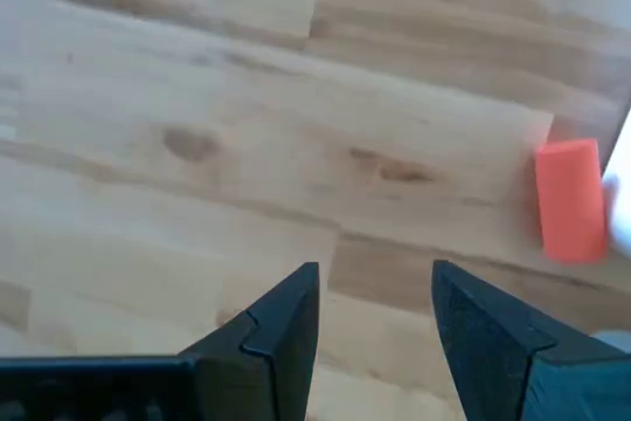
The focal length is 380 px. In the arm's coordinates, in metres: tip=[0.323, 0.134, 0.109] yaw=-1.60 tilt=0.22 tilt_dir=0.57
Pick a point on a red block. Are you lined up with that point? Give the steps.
Red block: pixel (570, 200)
Spot straight below the gripper: (387, 207)
Error right in the picture ≈ 0.093 m
Error up in the picture ≈ 0.010 m
Picture right, in the arm's axes = (cos(yaw), sin(yaw)) = (cos(-1.60), sin(-1.60)) = (-0.029, -1.000)
Picture up, in the arm's axes = (-sin(yaw), cos(yaw)) = (1.000, -0.029)
Move = error right * picture right + error up * picture up = 0.093 * (-0.029, -1.000) + 0.010 * (1.000, -0.029) = (0.007, -0.093) m
Target = tip + move = (0.323, 0.134) + (0.007, -0.093) = (0.330, 0.041) m
Distance to move = sqrt(0.007^2 + (-0.093)^2) = 0.093 m
Lined up (within 0.02 m)? 0.093 >= 0.02, so no
